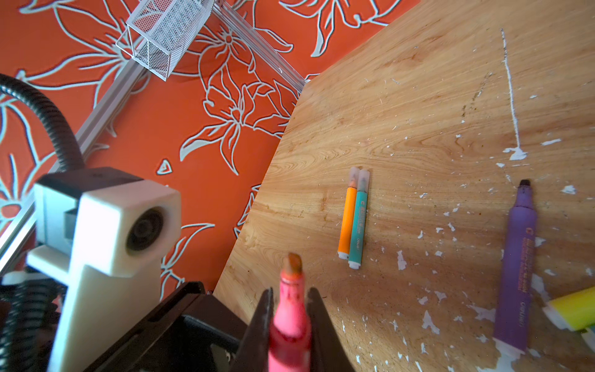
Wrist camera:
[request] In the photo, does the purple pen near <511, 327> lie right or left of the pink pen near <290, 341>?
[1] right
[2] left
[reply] 1
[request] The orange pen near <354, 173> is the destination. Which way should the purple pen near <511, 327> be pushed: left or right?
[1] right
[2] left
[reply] 2
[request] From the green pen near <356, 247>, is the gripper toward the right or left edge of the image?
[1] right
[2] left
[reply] 2
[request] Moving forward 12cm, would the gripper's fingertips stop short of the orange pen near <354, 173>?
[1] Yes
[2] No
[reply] 1
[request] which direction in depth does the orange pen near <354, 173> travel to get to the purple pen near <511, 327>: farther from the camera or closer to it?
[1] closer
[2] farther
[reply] 1
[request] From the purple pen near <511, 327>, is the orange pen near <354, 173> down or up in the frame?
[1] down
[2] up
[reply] 2
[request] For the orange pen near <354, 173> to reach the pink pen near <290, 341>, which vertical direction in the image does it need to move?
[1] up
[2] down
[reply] 2
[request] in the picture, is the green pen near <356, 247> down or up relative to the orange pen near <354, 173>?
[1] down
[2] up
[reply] 1
